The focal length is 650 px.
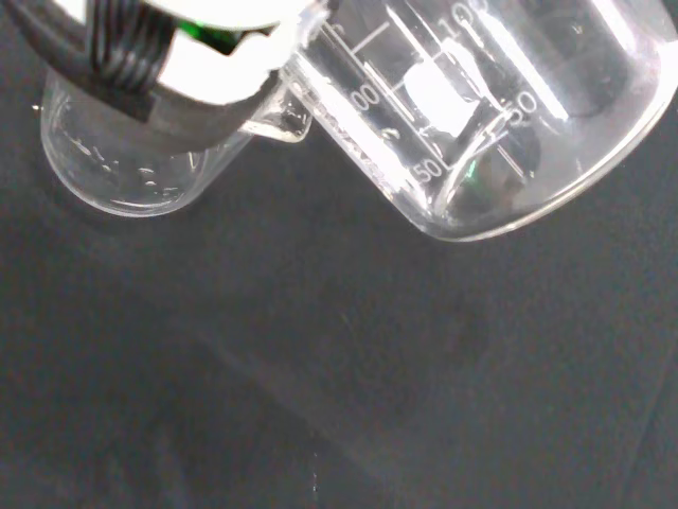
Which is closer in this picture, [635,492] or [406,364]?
[406,364]

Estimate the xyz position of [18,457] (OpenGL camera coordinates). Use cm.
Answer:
(-10.5, -6.6, -21.2)

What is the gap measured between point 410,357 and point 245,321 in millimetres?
80

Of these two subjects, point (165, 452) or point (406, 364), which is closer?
point (165, 452)

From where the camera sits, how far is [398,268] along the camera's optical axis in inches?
11.82

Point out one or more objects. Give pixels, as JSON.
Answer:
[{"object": "held beaker", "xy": [498, 105]}, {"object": "standing beaker", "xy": [138, 171]}]

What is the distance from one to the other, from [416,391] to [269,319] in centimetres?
7.7

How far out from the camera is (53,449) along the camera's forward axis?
21.7 centimetres

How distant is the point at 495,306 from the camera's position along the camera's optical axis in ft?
1.061

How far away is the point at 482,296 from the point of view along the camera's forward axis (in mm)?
321

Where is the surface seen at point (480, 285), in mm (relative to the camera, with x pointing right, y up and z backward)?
(69, -15, -322)

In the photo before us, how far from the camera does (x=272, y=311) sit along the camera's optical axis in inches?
10.45

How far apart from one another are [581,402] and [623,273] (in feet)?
0.278

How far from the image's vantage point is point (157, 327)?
24.2 centimetres

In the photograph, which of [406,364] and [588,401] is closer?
[406,364]

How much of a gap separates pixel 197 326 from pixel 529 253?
182 mm

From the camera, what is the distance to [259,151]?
0.278 meters

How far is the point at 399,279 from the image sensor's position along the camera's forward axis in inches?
11.79
